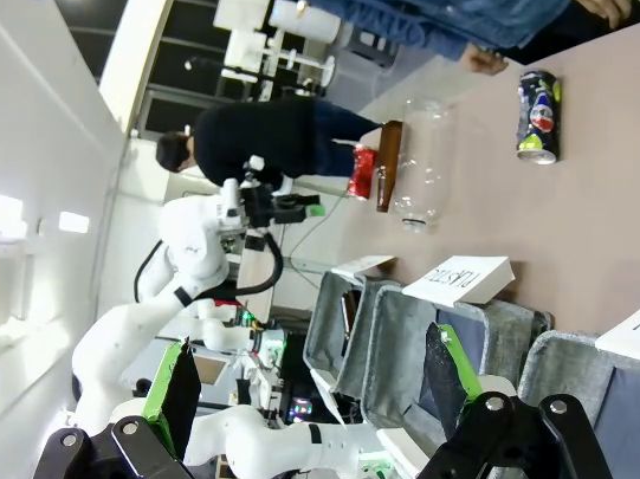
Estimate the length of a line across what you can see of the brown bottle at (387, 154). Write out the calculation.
True size ≈ 19.7 cm
Opposite edges: (380, 212), (392, 120)
Apparent size = sqrt((392 - 380)^2 + (212 - 120)^2) = 93 px
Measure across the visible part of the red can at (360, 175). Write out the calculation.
True size ≈ 12.7 cm
Opposite edges: (357, 197), (366, 147)
Apparent size = sqrt((366 - 357)^2 + (197 - 147)^2) = 51 px
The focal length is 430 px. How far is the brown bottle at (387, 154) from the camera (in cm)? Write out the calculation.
Depth = focal length * true size / apparent size = 430 * 19.7 / 93 = 91.1 cm
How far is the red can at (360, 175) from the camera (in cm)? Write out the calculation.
Depth = focal length * true size / apparent size = 430 * 12.7 / 51 = 107.1 cm
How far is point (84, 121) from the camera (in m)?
3.650
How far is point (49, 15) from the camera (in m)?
2.375
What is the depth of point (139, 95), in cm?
510.3
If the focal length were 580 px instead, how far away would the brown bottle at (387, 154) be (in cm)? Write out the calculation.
Depth = focal length * true size / apparent size = 580 * 19.7 / 93 = 122.9 cm
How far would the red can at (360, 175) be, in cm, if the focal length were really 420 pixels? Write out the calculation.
Depth = focal length * true size / apparent size = 420 * 12.7 / 51 = 104.6 cm
